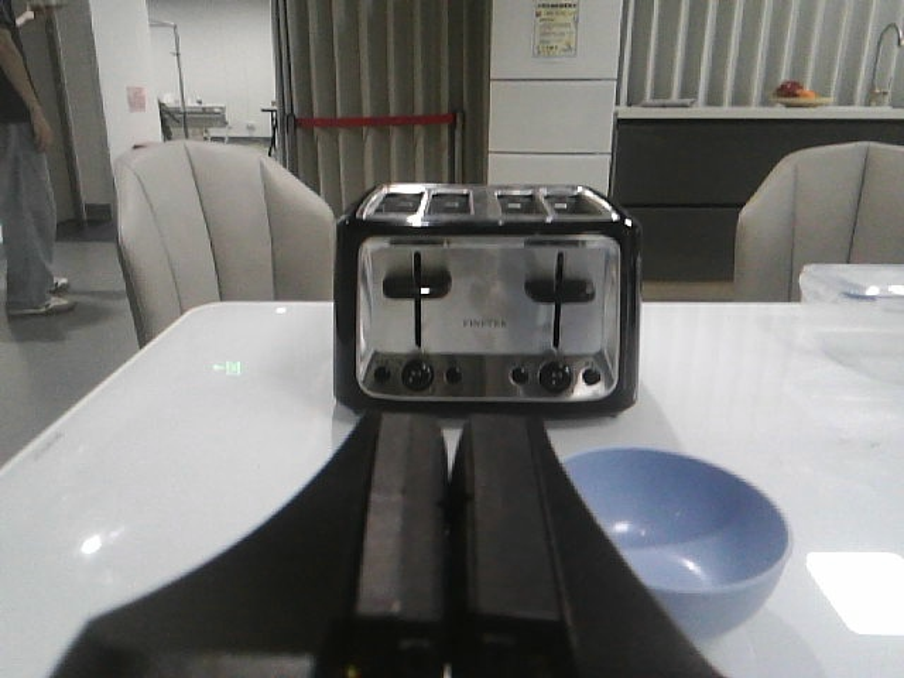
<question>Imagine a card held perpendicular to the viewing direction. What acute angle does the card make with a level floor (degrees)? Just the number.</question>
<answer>70</answer>
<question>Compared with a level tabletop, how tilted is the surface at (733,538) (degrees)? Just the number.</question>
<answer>62</answer>
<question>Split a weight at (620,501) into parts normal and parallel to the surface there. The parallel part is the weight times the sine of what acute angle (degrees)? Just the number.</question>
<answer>63</answer>
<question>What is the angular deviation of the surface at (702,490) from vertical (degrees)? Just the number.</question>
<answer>25</answer>
